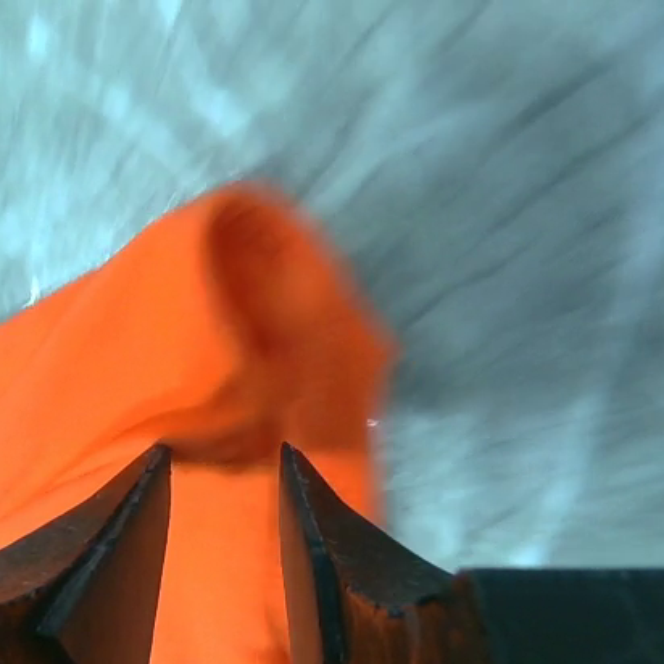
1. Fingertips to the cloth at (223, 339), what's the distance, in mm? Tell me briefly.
29 millimetres from the fingertips.
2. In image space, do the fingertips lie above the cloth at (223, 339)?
No.
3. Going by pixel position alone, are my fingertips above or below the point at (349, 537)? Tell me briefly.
In the camera image, the fingertips are above the point at (349, 537).
